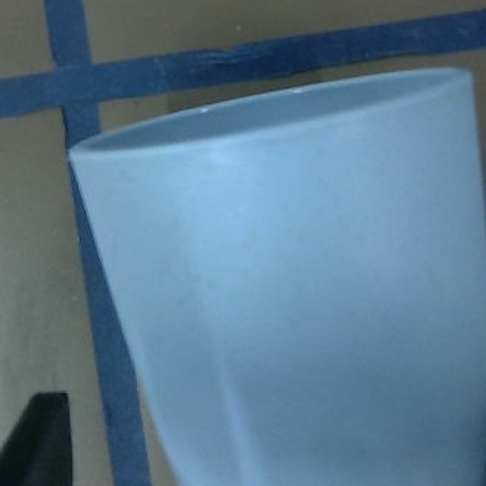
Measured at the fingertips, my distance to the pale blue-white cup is 5.7 cm.
